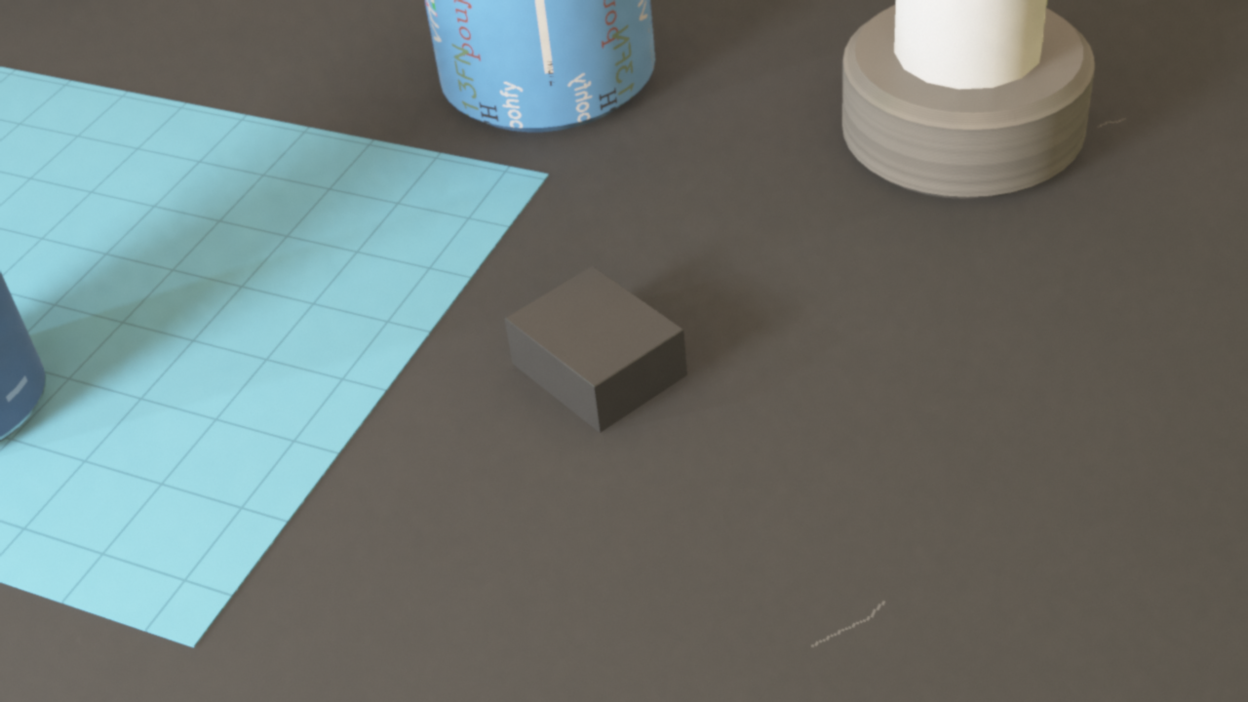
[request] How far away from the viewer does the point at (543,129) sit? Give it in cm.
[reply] ~58.6 centimeters
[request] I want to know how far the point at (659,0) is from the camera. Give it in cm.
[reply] ~65.4 centimeters
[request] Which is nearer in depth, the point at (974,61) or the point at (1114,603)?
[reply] the point at (1114,603)
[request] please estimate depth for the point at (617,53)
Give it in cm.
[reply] ~57.6 centimeters
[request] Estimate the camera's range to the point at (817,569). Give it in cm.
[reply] ~42.9 centimeters
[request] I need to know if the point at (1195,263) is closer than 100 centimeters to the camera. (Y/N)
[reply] Y
